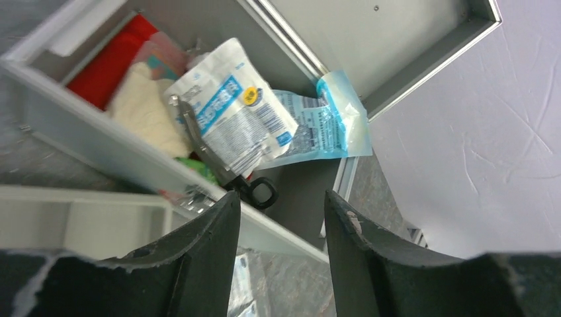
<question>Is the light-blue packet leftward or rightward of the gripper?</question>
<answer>Right</answer>
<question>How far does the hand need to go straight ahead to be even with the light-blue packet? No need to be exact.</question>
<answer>121 mm</answer>
